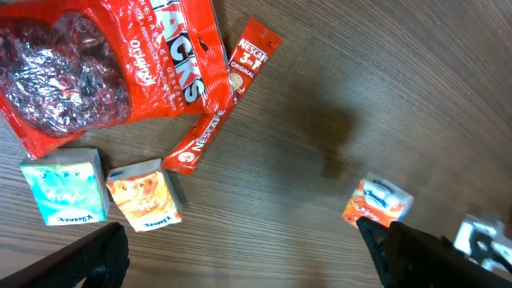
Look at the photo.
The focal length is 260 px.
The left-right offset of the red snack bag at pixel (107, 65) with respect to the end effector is 10 cm to the left.
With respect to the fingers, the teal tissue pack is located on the left.
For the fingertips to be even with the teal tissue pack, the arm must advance 11 cm.
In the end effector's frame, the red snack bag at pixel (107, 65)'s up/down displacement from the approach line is 5 cm up.
